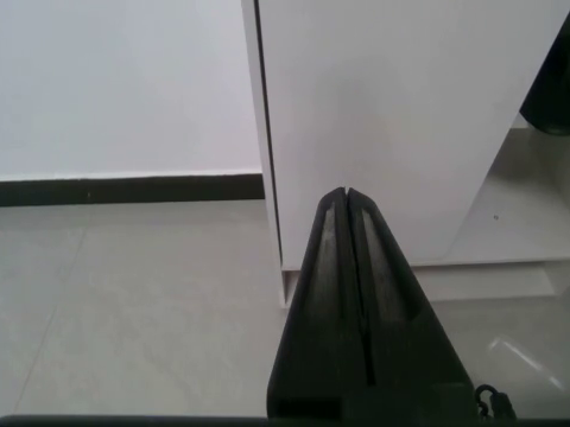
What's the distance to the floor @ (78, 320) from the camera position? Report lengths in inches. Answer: The camera is separated from the floor @ (78, 320) by 22.9 inches.
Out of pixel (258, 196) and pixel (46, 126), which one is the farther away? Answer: Of pixel (258, 196) and pixel (46, 126), the more remote from the camera is pixel (258, 196).
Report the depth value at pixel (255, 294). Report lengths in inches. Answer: Seen from the camera, pixel (255, 294) lies at a depth of 23.4 inches.
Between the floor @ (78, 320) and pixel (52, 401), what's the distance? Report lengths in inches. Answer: distance from the floor @ (78, 320) to pixel (52, 401) is roughly 4.3 inches
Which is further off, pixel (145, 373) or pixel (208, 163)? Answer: Checking pixel (145, 373) against pixel (208, 163), the farther from the camera turns out to be pixel (208, 163).
